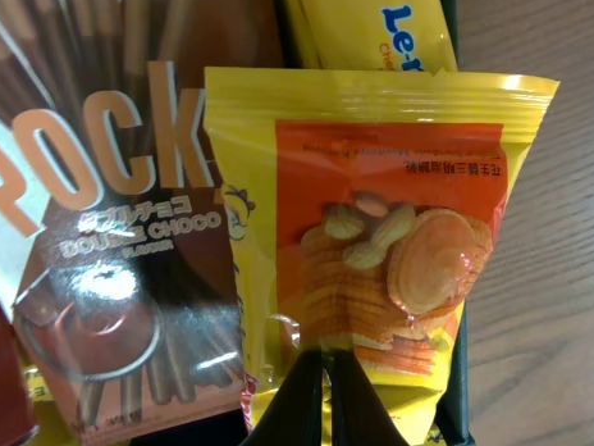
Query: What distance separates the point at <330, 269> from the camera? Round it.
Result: The camera is 9 cm from the point at <330, 269>.
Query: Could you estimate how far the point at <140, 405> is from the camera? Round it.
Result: Estimated at 11 cm.
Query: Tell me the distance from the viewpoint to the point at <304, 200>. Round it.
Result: Depth: 9 cm.
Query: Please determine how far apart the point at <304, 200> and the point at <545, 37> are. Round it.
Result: Best guess: 15 cm.
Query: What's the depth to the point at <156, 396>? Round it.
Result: I'd say 11 cm.
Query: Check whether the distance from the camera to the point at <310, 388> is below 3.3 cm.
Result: no
